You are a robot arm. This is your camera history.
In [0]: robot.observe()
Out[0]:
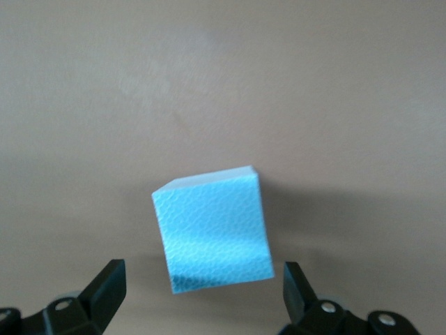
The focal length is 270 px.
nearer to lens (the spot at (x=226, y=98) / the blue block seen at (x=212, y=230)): The blue block seen at (x=212, y=230).
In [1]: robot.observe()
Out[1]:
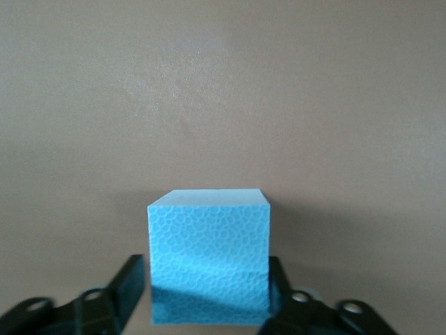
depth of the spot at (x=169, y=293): 133 mm.
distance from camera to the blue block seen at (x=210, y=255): 131 mm.
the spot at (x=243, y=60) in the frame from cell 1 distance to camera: 183 mm.
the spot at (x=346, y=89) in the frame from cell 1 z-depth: 181 mm.
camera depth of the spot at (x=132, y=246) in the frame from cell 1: 193 mm.
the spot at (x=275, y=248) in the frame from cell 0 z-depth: 210 mm.
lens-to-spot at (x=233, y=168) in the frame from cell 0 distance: 207 mm.
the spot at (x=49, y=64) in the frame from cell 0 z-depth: 205 mm.
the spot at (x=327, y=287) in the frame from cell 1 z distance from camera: 189 mm.
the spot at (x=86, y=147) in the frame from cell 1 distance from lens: 190 mm.
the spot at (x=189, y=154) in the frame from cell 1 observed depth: 188 mm.
